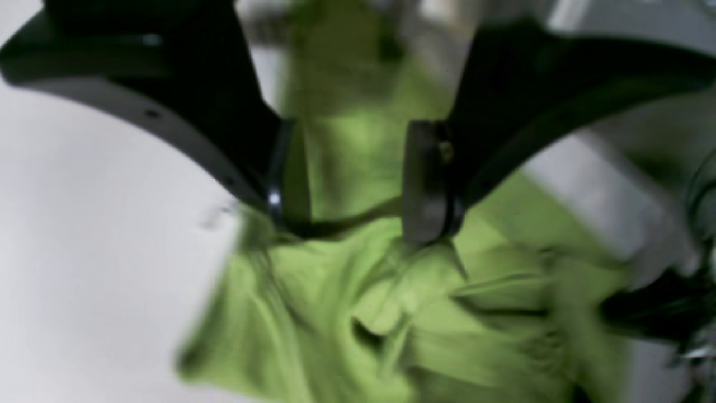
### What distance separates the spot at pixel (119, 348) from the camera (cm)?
11.5 centimeters

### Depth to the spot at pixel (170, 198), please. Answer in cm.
12.7 centimeters

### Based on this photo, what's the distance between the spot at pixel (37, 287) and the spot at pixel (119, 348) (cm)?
3.6 centimeters

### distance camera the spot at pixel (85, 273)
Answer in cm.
11.1 centimeters

